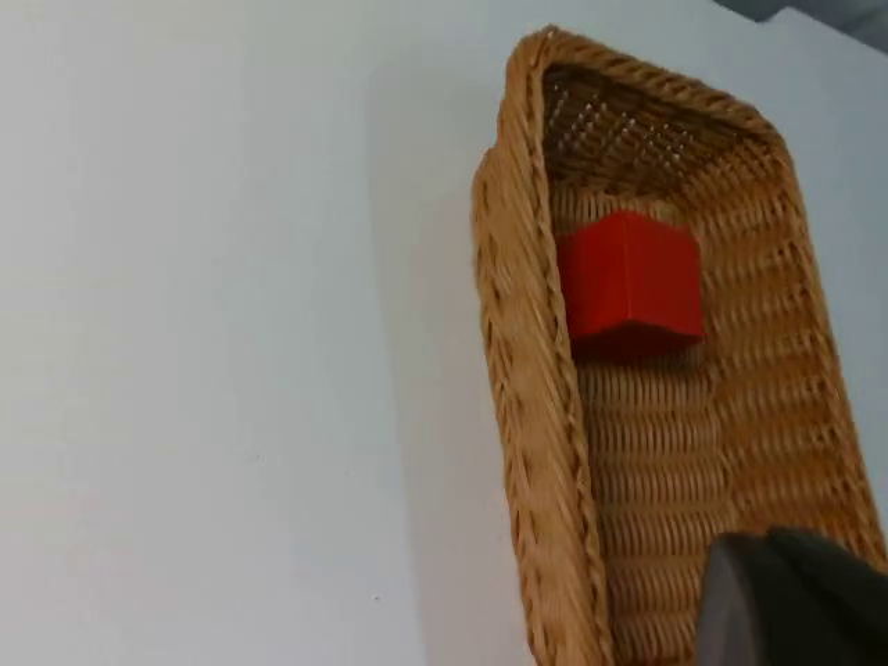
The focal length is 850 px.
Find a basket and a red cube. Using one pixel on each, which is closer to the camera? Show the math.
Basket: pixel (640, 461), depth ≈ 41.5 cm
Red cube: pixel (630, 267), depth ≈ 37.6 cm
Compare the depths: 37.6 < 41.5
Answer: red cube
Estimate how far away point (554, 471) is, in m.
0.319
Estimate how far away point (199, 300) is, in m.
0.322
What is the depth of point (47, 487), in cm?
27.6
